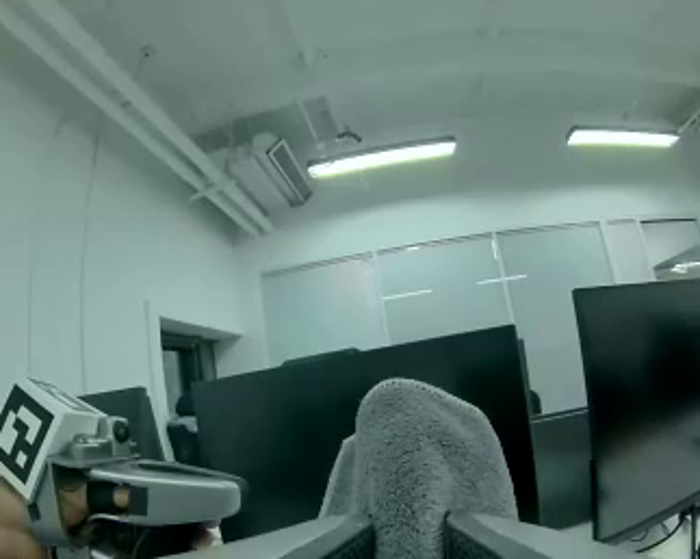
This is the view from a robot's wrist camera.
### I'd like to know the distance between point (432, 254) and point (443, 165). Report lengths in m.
The real-world distance between point (432, 254) and point (443, 165) is approximately 1.01m.

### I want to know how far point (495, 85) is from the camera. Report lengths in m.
The depth of point (495, 85) is 2.84m.

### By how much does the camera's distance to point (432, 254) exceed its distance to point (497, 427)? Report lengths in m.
Behind point (497, 427), at a greater camera distance, sits point (432, 254), by 2.89m.

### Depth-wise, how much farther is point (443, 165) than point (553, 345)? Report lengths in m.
The extra depth of point (443, 165) over point (553, 345) is 0.67m.

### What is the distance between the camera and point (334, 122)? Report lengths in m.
Point (334, 122) has a depth from the camera of 3.17m.

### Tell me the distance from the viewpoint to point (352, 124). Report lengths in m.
Looking through the camera, point (352, 124) is about 3.26m away.

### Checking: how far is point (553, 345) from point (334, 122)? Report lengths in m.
The straight-line distance between point (553, 345) and point (334, 122) is 3.03m.

